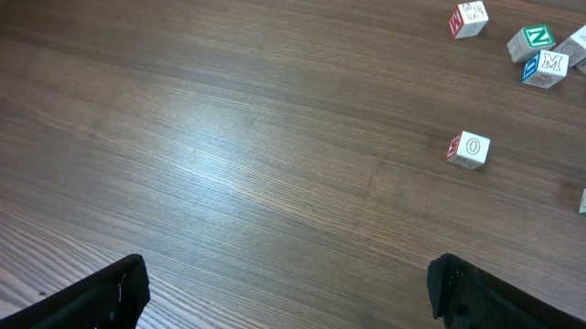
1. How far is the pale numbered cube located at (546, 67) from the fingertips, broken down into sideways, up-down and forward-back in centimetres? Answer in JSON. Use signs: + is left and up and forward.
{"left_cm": -29.4, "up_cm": 2.4, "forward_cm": 28.7}
